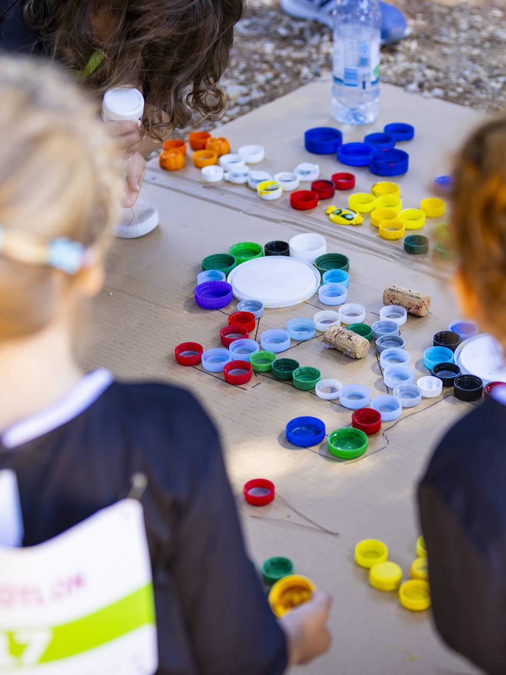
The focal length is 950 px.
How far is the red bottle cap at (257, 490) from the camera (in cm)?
177.1
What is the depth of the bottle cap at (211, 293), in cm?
231.6
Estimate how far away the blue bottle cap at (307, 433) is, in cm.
191.0
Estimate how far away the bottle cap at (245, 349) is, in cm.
215.4
